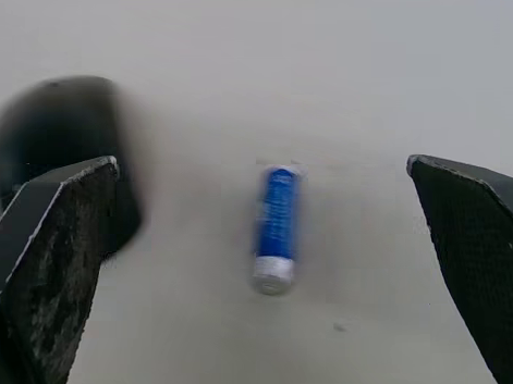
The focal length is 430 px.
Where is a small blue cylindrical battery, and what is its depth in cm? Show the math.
Location: (272, 274)
Edge pixels: (258, 228), (294, 231)
Span in the image = √((294 - 258)² + (231 - 228)²) = 36 px
True span ≈ 1.3 cm
Distance from the camera = focal length · true span / span in the image = 430 · 1.3 / 36 = 15.5 cm
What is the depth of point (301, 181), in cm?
17.6
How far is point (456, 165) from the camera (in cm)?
8.8
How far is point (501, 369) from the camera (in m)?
0.069
